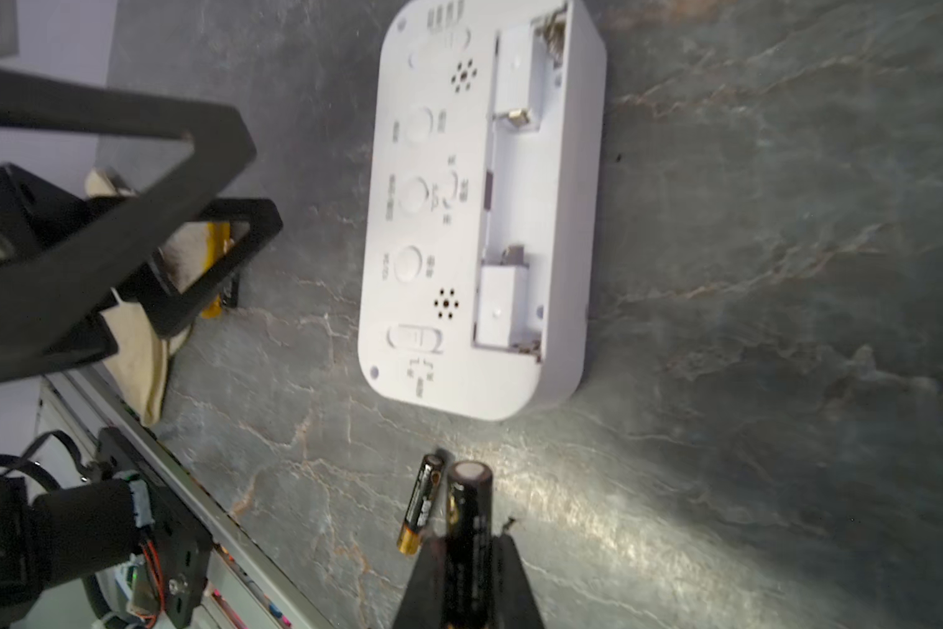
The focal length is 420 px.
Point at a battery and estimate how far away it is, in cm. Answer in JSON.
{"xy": [431, 470], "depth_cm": 18.7}
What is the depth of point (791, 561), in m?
0.125
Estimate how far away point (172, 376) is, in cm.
33.5
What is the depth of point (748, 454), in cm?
13.1
